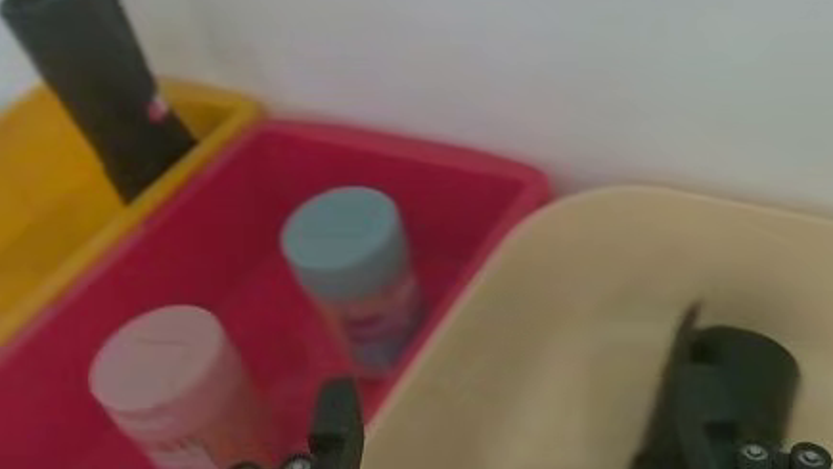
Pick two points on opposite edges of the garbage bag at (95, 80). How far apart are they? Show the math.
Physical size ≈ 4.5 cm
Endpoints: (62, 103), (141, 50)
Size in pixels = √((141 − 62)² + (103 − 50)²) = 95 px
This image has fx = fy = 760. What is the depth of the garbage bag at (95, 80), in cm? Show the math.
Distance from the camera = focal length × physical size / size in pixels = 760 × 4.5 / 95 = 36.0 cm
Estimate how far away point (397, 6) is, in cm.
33.7
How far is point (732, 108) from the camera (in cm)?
28.6
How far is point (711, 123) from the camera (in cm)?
29.6
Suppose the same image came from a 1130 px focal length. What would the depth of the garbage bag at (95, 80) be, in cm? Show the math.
Distance from the camera = focal length × physical size / size in pixels = 1130 × 4.5 / 95 = 53.5 cm
